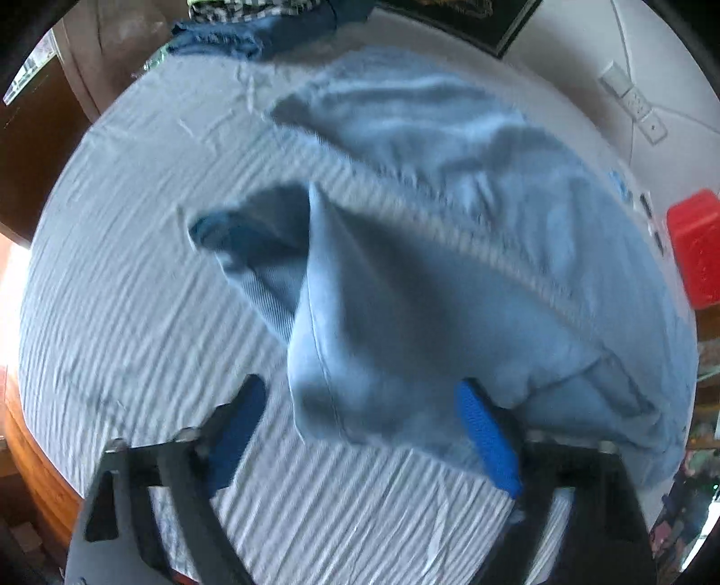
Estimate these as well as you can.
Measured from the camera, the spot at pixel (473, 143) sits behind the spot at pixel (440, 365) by 2 in.
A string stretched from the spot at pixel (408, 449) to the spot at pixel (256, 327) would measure 4 in.
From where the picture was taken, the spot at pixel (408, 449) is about 6 in away.
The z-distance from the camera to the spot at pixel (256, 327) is 6 in.
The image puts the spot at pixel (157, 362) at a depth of 5 in.
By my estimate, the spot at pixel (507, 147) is 9 in from the camera.
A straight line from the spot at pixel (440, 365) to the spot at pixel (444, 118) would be 9 in long.
